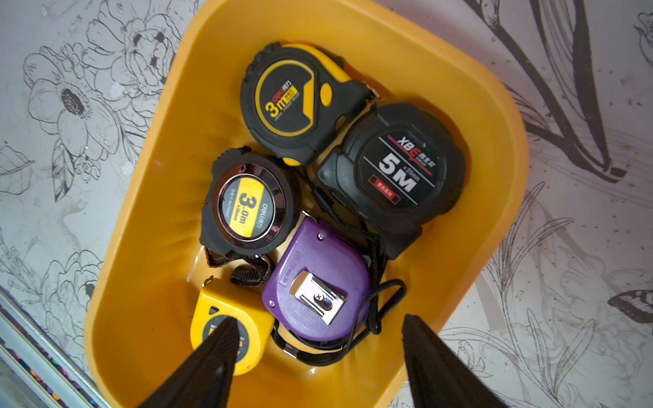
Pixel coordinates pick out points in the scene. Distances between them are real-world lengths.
* **measured distance pixel (313, 211) to pixel (363, 374):** 10.5 cm
* **the black-and-yellow tape measure at (294, 102) depth from viewpoint:** 12.8 cm
* **3D dist the purple tape at (314, 283) to the box at (148, 247):** 10.6 cm
* **d(the black-and-yellow tape measure at (294, 102), pixel (250, 86)):** 2.7 cm
* **lens-to-purple tape at (314, 283) distance:** 14.2 cm
* **the box at (148, 247) observed depth:** 14.4 cm
